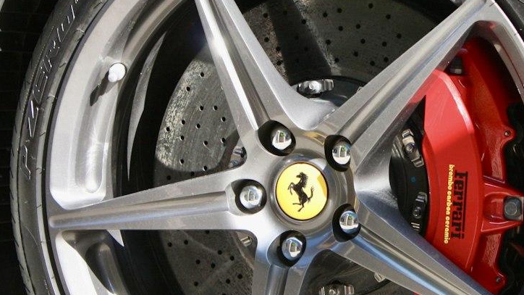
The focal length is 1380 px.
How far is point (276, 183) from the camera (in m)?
1.325
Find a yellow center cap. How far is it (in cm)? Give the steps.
Pixel: (302, 191)
Edge pixels: (297, 163), (306, 220)
Size in pixels = sqrt((306 - 297)**2 + (220 - 163)**2) = 58 px
Physical size ~ 5.5 cm
Distance from the camera = focal length * physical size / size in pixels = 1380 * 5.5 / 58 = 130.9 cm
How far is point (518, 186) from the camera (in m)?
1.312
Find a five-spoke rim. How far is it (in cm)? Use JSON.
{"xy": [257, 207], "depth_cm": 133.8}
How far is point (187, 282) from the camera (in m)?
1.526
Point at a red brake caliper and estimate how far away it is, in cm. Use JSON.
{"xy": [466, 190], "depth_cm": 130.5}
